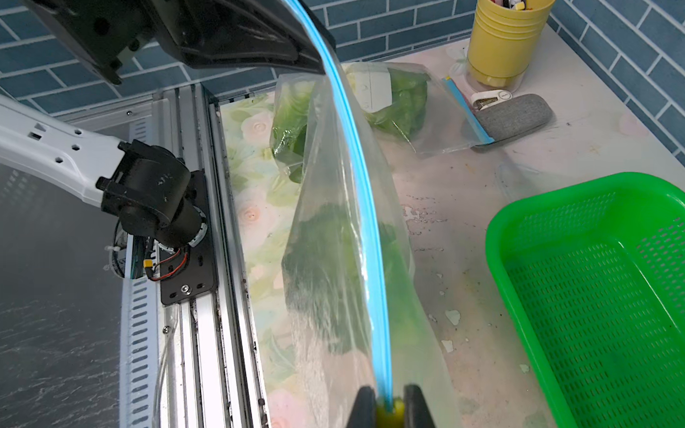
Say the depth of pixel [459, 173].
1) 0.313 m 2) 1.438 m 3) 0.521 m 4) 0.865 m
3
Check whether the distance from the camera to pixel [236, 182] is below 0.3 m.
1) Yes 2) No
2
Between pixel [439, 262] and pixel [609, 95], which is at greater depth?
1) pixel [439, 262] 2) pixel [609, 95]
2
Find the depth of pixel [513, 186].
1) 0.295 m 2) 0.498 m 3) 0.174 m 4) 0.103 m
2
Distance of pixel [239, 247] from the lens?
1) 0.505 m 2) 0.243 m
1
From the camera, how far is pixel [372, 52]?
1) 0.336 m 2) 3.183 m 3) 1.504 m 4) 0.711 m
4
